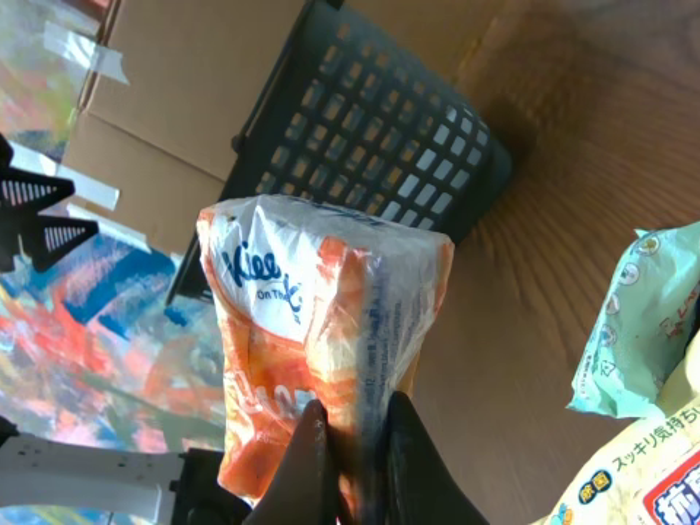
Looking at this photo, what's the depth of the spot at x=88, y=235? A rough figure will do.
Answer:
53cm
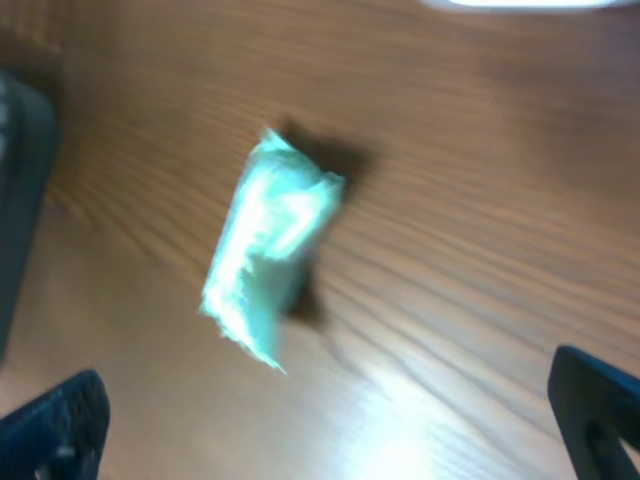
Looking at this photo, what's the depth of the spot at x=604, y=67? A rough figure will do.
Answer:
18cm
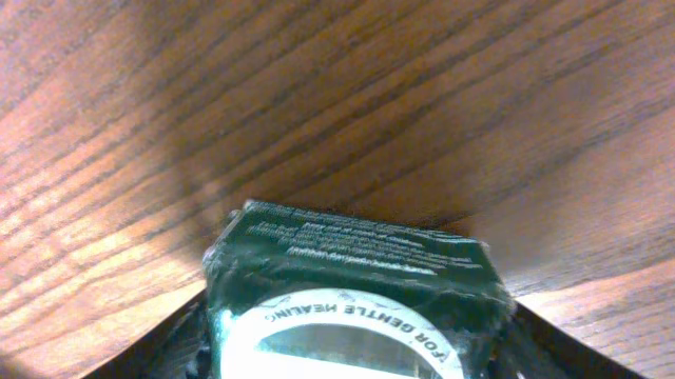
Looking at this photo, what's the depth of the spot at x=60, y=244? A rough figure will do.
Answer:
10cm
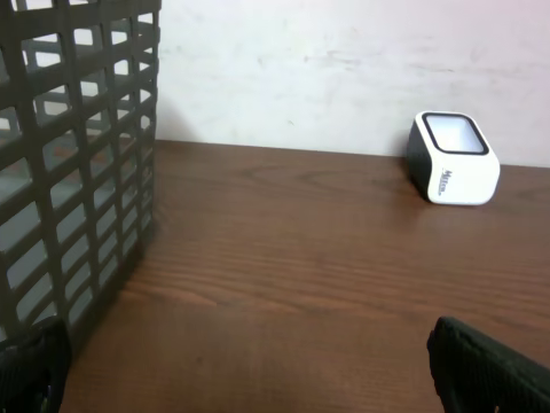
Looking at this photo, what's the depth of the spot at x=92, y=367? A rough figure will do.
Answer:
26cm
